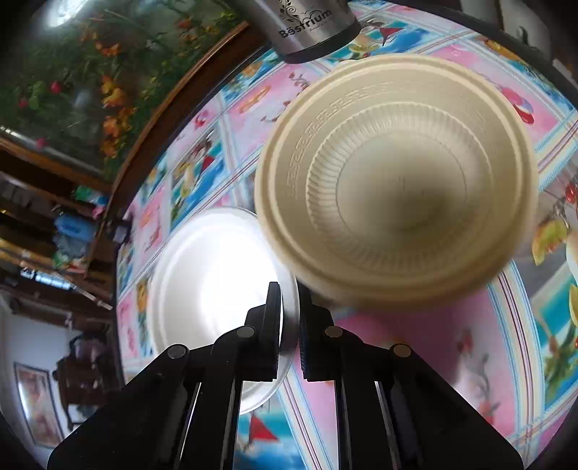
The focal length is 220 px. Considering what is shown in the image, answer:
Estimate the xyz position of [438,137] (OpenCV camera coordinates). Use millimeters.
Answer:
(92, -60, 102)

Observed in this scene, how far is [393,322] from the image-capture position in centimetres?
10.2

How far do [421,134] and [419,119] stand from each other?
0.40 inches

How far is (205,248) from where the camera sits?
16.0 cm

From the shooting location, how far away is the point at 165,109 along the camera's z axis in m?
0.819

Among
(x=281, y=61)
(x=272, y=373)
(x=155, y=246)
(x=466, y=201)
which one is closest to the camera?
(x=272, y=373)

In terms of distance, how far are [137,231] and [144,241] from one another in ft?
0.233

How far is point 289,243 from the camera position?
10.3 centimetres

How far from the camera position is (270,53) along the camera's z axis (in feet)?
0.910

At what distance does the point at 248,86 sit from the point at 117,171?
1212mm

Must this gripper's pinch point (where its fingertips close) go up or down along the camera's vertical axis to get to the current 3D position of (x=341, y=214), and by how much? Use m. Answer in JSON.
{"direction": "up", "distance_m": 0.050}

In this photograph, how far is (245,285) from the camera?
0.499 feet

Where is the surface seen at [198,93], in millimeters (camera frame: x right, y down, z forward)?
(-408, -665, 820)

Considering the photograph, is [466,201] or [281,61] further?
[281,61]

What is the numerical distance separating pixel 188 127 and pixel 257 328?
40.3 centimetres

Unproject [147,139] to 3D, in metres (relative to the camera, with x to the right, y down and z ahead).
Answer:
(-0.712, -0.501, 0.906)

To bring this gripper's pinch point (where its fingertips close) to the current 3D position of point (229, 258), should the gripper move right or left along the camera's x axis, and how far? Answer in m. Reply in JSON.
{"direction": "left", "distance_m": 0.043}

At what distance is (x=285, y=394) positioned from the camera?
12.4 centimetres

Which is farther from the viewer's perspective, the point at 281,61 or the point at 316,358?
the point at 281,61

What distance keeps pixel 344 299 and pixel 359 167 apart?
86mm

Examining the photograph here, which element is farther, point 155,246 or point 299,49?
point 155,246

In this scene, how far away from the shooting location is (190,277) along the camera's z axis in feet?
0.539

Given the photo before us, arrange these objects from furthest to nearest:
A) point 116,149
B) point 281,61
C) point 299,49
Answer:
point 116,149 → point 281,61 → point 299,49

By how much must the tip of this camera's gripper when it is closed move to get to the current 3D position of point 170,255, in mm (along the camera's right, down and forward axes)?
(-93, -22, 30)

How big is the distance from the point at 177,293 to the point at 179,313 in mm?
17

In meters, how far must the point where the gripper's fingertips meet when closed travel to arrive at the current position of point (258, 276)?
0.029

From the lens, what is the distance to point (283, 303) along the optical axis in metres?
0.105
